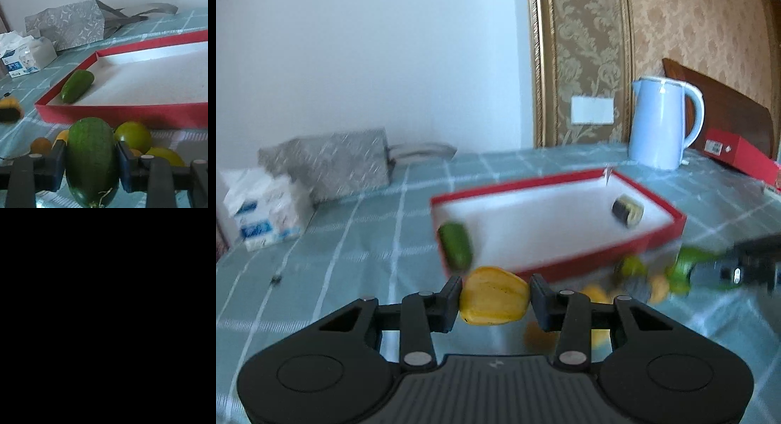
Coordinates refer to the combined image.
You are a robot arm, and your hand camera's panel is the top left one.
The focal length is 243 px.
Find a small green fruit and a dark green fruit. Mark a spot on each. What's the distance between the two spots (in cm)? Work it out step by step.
Small green fruit: at (77, 81), depth ~ 39.0 cm
Dark green fruit: at (91, 162), depth ~ 11.1 cm
Difference in the image plane ~ 4.9 cm
Depth difference = 39.0 - 11.1 = 27.9 cm
Total distance = sqrt(difference in the image plane**2 + depth difference**2) = sqrt(4.9**2 + 27.9**2) = 28.3 cm
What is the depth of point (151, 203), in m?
0.06
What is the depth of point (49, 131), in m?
0.34
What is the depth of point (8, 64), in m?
0.70
